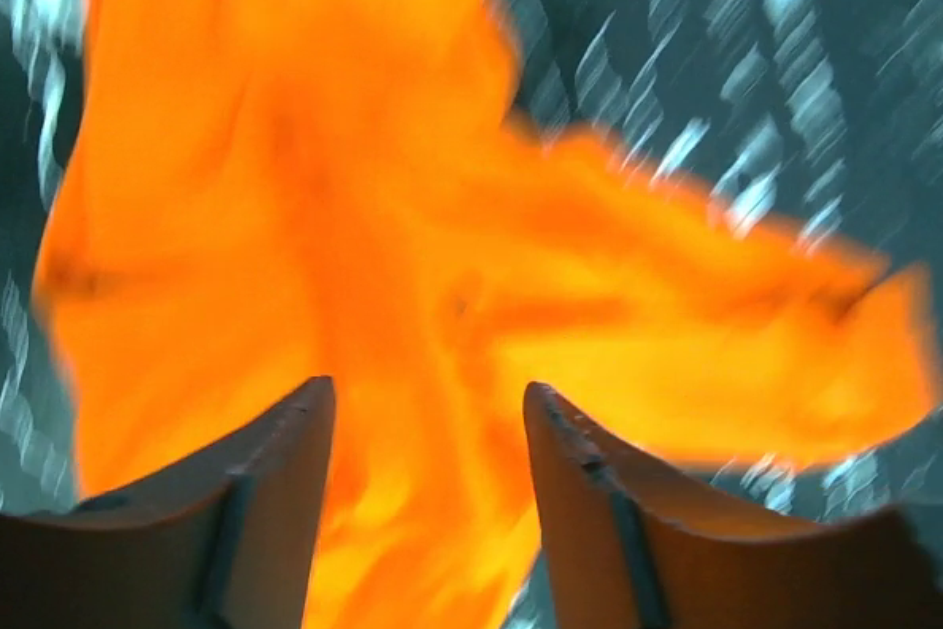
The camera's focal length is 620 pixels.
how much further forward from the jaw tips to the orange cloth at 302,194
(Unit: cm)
10.8 centimetres
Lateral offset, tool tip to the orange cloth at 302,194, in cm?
left by 5.1 centimetres
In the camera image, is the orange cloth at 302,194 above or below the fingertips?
above
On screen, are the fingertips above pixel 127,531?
yes
